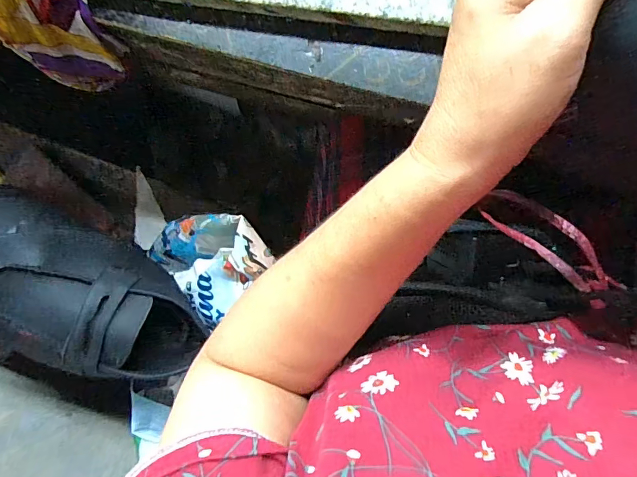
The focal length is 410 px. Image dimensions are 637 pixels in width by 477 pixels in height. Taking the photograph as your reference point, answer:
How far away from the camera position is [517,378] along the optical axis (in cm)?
24.3

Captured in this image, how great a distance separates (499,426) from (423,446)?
45 mm

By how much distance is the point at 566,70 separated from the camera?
145 millimetres

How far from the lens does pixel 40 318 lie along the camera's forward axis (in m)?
0.455

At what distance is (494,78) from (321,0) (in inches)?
7.03

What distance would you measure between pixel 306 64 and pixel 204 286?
31.8 cm

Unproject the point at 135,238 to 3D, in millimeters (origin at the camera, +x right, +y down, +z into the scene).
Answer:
(-265, -1, 602)

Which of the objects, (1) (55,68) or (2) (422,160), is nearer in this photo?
(2) (422,160)

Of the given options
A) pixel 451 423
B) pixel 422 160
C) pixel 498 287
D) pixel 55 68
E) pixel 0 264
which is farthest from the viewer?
pixel 0 264

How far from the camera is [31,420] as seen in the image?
56.4cm

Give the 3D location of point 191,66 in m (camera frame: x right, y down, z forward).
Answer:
(-0.126, -0.172, 0.400)

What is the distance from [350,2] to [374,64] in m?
0.045

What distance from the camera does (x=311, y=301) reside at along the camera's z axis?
9.40 inches

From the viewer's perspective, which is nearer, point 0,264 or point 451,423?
point 451,423

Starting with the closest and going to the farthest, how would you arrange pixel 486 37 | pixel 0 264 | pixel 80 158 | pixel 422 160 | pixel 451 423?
pixel 486 37
pixel 422 160
pixel 451 423
pixel 0 264
pixel 80 158

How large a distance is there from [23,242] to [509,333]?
1.673 feet

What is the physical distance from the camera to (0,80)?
575 millimetres

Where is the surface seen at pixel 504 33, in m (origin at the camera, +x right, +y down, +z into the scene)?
(0.069, -0.076, 0.146)

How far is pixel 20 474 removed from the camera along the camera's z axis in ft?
1.582

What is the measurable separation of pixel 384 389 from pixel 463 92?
159 millimetres

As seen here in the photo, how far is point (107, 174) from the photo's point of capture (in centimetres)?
60.9

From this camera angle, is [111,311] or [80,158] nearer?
[111,311]

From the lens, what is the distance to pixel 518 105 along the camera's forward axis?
152mm
